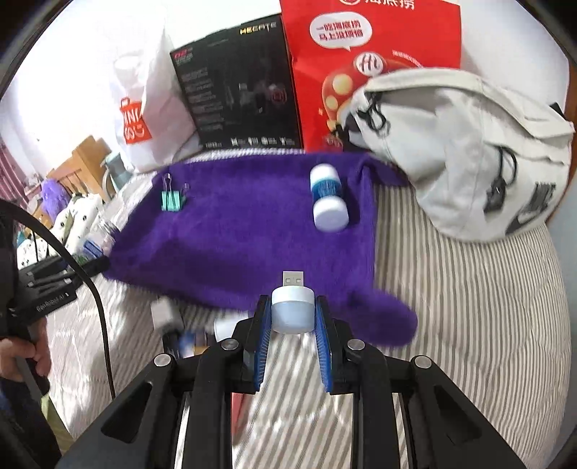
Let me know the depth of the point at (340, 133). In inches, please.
11.3 inches
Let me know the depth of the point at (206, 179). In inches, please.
12.8 inches
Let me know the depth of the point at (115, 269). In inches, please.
8.5 inches
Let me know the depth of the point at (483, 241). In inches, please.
7.2 inches
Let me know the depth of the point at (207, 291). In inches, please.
7.1 inches
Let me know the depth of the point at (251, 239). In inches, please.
9.8 inches
